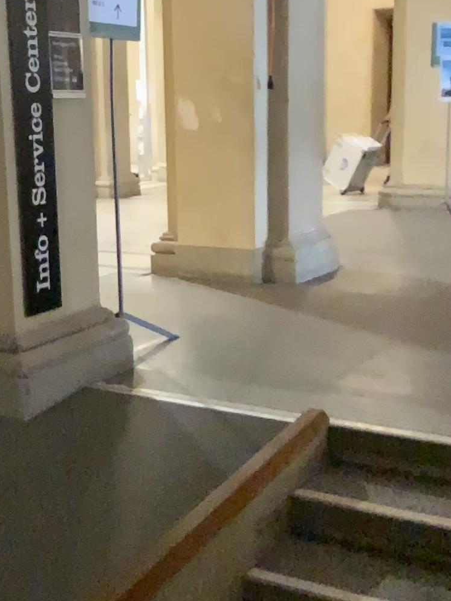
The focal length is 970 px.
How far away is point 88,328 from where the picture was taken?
13.0 feet

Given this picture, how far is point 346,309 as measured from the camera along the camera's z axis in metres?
4.73

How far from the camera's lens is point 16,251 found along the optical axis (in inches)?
141

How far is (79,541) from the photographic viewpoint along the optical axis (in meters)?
2.71

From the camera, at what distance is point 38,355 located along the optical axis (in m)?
3.65

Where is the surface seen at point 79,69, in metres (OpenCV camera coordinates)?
(-0.58, -0.92, 3.82)

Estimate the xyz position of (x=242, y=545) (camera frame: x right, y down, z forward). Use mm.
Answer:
(51, 730, 2914)

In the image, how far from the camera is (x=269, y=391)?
3918 millimetres

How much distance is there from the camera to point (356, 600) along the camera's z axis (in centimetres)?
274

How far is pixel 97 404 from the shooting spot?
372 centimetres

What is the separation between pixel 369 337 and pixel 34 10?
2023 mm

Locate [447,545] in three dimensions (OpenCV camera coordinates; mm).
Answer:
(660, 732, 2945)

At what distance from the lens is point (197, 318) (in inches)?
185
